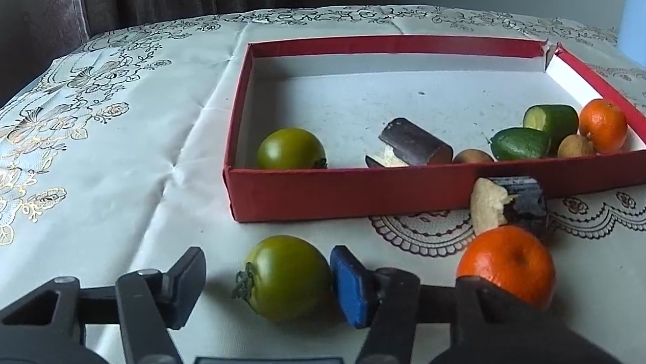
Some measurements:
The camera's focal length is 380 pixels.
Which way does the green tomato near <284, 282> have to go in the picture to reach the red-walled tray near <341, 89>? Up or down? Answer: up
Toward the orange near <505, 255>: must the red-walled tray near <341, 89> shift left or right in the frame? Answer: right
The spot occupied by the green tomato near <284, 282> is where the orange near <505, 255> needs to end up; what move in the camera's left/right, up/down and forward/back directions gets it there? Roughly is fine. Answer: 8cm left, 1cm down and 1cm forward
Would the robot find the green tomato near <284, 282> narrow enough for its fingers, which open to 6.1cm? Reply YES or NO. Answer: YES
